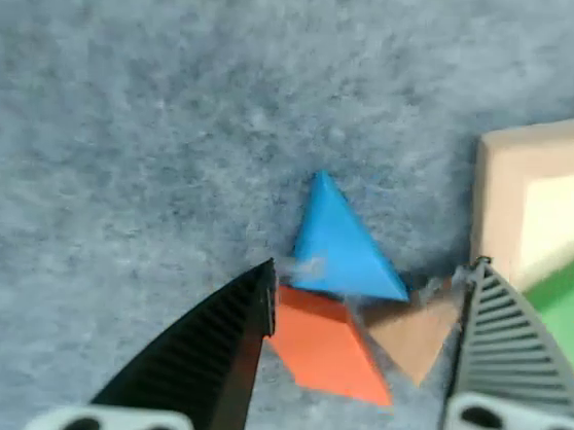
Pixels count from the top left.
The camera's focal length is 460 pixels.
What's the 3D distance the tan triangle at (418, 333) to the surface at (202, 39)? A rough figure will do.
About 10 centimetres.
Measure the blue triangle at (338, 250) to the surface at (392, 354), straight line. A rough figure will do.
About 4 centimetres.
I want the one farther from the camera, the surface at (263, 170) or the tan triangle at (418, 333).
The tan triangle at (418, 333).
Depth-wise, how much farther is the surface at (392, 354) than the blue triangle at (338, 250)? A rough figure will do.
About 2 centimetres.
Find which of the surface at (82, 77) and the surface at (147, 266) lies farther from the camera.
The surface at (147, 266).
